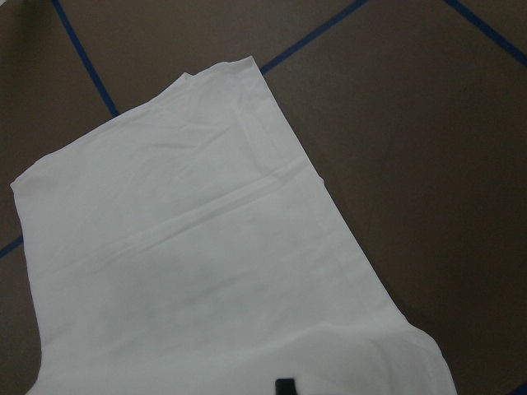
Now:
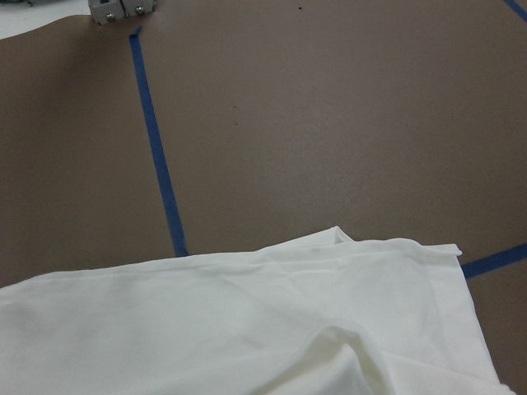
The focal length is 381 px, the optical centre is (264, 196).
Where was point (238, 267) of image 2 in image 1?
[137, 113]
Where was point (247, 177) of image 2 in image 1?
[134, 65]
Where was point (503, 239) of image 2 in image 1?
[278, 43]
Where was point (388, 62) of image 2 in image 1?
out of view
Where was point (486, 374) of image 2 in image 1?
[268, 113]
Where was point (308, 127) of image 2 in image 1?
[163, 22]
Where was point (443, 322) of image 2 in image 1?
[245, 98]
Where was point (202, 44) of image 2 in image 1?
out of view
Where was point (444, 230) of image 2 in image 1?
[246, 51]
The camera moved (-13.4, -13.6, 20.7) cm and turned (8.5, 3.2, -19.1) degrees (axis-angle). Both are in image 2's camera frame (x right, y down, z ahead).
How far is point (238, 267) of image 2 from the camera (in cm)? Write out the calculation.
Same point in image 1: (137, 113)
Lens distortion: small
Without the rotation = (137, 113) rotated by (-8.5, -3.2, 19.1) degrees = (142, 129)
Shift in y = 129 - 267 = -138 px
Pixels from centre = 129 - 196 = -67 px
Depth = (focal length * move down - pixels from centre * move ahead) / shift = (381 * (-13.6) - (-67) * 20.7) / (-138) = (-5181.6 - (-1386.9)) / (-138) = -3794.7 / (-138) = 27.5 cm
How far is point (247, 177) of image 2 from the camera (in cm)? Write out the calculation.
Same point in image 1: (134, 65)
Lens distortion: small
Without the rotation = (134, 65) rotated by (-8.5, -3.2, 19.1) degrees = (157, 86)
Shift in y = 86 - 177 = -91 px
Pixels from centre = 86 - 196 = -110 px
Depth = (focal length * move down - pixels from centre * move ahead) / shift = (381 * (-13.6) - (-110) * 20.7) / (-91) = (-5181.6 - (-2277)) / (-91) = -2904.6 / (-91) = 31.9 cm
